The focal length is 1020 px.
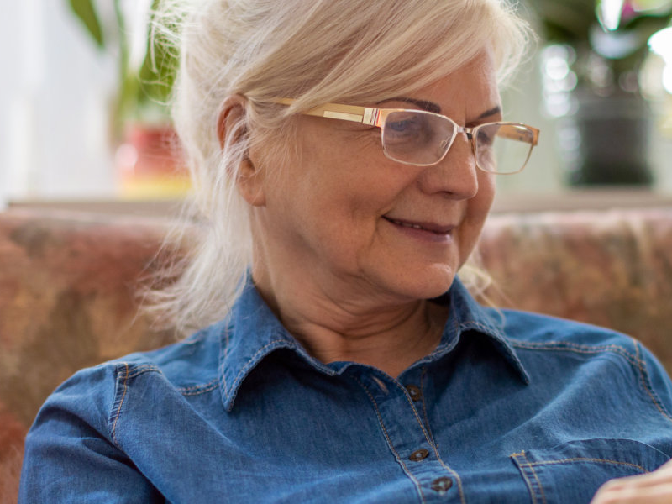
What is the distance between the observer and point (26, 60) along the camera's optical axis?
2.08 meters

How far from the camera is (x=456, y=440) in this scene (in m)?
0.96

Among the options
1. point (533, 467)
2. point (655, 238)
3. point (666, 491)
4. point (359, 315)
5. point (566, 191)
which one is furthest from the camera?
point (566, 191)

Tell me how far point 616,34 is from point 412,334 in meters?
1.12

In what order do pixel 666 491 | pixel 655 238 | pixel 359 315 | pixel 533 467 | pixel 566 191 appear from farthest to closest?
pixel 566 191 → pixel 655 238 → pixel 359 315 → pixel 533 467 → pixel 666 491

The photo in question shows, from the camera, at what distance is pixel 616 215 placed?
1.40 metres

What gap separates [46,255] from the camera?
4.26 feet

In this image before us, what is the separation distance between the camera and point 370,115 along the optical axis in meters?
0.94

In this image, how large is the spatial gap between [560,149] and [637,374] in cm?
113

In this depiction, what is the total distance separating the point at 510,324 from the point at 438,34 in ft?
1.13

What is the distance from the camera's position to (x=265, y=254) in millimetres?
1140

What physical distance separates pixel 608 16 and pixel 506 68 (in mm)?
1012

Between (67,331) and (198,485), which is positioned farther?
(67,331)

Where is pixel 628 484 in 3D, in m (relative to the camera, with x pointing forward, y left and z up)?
(0.73, -0.21, -0.17)

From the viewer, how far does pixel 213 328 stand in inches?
45.5

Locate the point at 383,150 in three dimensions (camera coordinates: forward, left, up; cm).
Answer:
(95, -4, 9)

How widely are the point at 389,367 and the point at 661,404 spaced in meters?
0.29

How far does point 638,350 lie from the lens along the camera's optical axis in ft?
3.49

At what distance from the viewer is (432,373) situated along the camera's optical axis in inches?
40.0

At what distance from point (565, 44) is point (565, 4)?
10 centimetres

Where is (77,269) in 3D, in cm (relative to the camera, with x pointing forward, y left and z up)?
(130, 30, -2)

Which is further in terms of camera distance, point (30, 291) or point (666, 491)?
point (30, 291)
